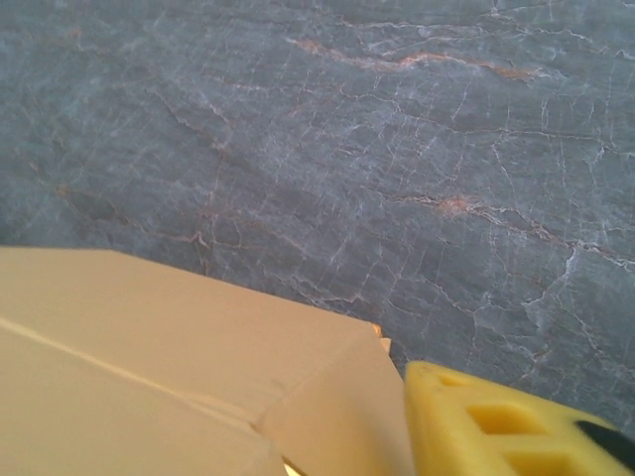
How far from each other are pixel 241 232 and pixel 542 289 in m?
0.16

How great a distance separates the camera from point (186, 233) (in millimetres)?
241

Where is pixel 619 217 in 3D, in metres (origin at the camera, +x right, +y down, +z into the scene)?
(0.148, -0.008, 0.190)

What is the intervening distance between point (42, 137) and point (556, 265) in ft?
1.22

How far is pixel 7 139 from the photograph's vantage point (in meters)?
0.32

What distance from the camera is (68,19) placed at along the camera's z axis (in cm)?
37.1

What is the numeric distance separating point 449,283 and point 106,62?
332 millimetres

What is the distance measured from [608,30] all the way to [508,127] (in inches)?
3.70

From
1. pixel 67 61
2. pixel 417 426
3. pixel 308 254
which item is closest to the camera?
pixel 417 426

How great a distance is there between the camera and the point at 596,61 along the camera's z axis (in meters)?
0.23

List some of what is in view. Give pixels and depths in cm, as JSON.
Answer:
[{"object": "box", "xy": [180, 368], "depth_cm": 8.0}]

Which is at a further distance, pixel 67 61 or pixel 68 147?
pixel 67 61

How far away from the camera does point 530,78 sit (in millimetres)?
234

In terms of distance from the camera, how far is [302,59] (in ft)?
0.93

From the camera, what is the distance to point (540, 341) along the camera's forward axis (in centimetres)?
17.6

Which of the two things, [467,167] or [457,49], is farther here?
[457,49]

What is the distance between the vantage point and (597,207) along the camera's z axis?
0.639ft

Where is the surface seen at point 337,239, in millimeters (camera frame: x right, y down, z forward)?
(9, 3, 218)
